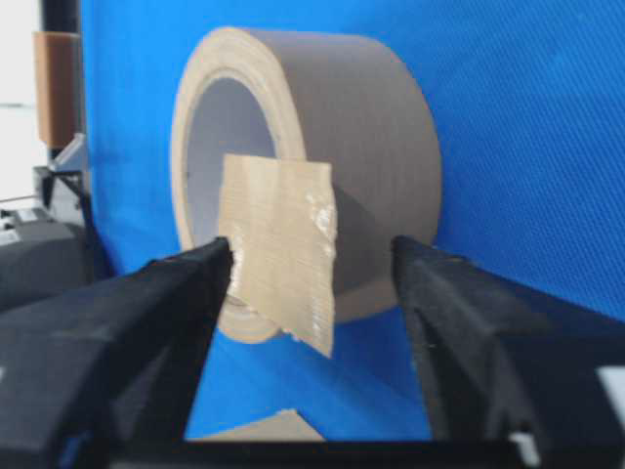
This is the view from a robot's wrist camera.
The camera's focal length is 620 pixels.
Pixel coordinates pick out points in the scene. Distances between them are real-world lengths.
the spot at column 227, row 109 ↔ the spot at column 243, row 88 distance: 2.1 centimetres
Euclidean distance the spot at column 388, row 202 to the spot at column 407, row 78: 4.0 centimetres
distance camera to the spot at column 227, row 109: 22.2 centimetres
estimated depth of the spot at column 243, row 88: 20.3 centimetres
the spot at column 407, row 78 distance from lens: 18.6 centimetres
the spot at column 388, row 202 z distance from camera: 17.3 centimetres
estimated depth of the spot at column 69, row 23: 57.1 centimetres
